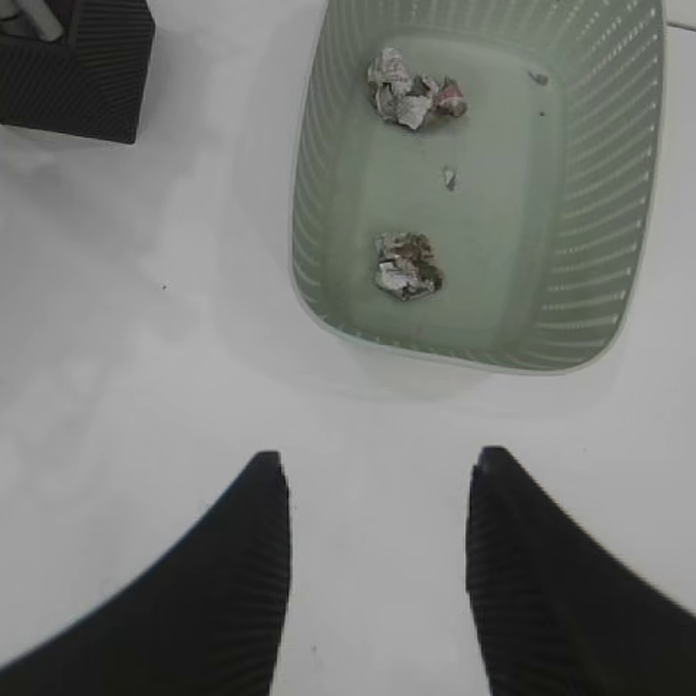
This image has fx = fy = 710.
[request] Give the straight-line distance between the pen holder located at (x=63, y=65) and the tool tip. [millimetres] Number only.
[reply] 260
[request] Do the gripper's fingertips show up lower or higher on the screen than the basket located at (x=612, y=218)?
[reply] lower
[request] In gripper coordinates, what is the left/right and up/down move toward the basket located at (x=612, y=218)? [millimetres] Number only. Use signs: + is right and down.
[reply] [119, 25]
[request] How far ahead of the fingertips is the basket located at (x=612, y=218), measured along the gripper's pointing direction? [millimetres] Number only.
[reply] 233
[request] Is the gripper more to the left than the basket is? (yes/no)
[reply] yes
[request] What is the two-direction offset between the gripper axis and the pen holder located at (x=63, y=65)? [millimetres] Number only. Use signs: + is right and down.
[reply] [-127, -46]
